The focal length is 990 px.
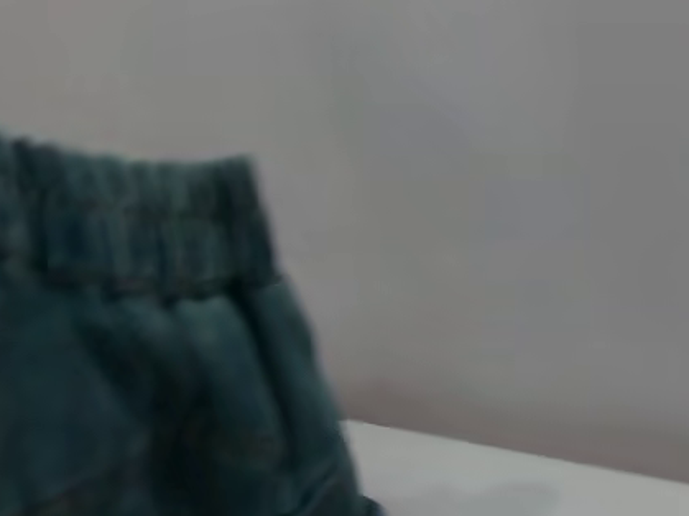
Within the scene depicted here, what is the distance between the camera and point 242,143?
19.37 inches

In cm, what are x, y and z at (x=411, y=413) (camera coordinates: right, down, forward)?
(3.4, 7.9, 50.7)

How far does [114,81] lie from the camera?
530 millimetres

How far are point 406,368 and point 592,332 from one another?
0.111 metres

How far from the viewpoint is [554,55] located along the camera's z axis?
365 mm

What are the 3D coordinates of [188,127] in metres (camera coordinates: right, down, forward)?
(-0.079, -0.067, 0.511)

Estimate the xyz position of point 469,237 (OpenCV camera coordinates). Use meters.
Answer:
(0.054, -0.009, 0.431)

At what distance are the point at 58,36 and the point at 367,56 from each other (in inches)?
8.10

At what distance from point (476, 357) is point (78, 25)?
0.880 feet

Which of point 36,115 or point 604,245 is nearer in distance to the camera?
point 604,245

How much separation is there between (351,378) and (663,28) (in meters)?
0.258

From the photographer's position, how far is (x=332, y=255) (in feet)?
1.608

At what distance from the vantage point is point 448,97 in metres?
0.404

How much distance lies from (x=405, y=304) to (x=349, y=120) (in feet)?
0.306

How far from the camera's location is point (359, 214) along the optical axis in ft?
1.528

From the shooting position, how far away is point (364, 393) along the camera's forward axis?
52.3 cm

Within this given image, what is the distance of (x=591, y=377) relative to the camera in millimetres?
424

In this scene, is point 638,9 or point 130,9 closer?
point 638,9

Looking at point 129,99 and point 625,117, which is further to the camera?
point 129,99

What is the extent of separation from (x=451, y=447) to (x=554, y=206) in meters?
0.128

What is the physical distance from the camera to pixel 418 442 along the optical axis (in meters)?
0.467
